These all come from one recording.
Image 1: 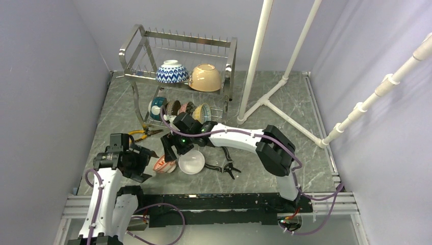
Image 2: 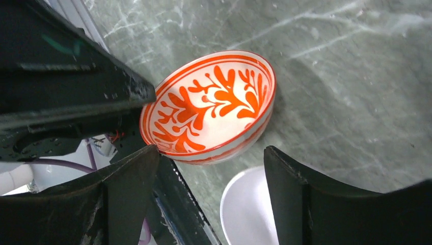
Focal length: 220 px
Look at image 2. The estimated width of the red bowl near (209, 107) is 107 mm.
